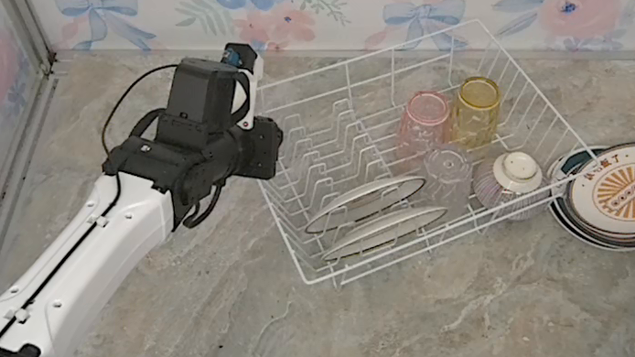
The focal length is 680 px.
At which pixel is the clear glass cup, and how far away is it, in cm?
(441, 181), 93.2 cm
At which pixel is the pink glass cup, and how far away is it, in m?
(426, 124), 0.988 m
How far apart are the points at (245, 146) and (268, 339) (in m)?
0.309
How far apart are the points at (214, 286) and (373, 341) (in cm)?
23.2
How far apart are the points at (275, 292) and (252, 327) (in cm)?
5.6
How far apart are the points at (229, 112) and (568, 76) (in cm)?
74.6
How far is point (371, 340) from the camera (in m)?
0.903
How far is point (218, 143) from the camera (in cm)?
69.0
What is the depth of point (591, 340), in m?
0.903
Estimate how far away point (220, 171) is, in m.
0.693
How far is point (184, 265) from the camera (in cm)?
97.3
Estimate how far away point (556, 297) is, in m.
0.942
